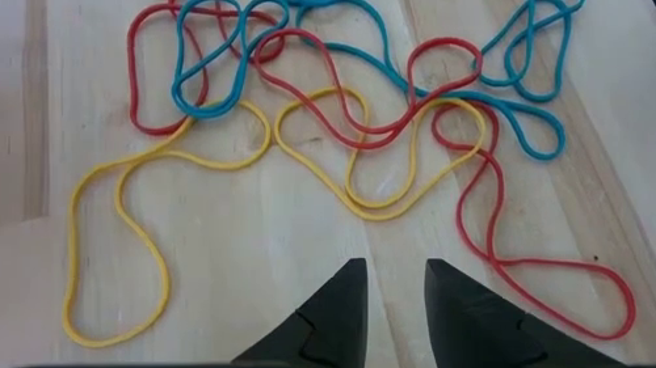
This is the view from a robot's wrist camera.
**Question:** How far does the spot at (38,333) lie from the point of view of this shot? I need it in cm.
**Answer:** It's roughly 17.1 cm from the lens.

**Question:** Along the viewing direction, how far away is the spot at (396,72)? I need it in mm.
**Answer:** The camera is 209 mm from the spot at (396,72).

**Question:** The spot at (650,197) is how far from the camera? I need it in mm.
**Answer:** It's 186 mm away.

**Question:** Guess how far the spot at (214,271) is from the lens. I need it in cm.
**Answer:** Around 17.8 cm.

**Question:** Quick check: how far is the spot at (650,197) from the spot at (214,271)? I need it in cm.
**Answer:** Best guess: 19.9 cm.

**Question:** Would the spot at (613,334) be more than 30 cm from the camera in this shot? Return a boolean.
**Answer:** false

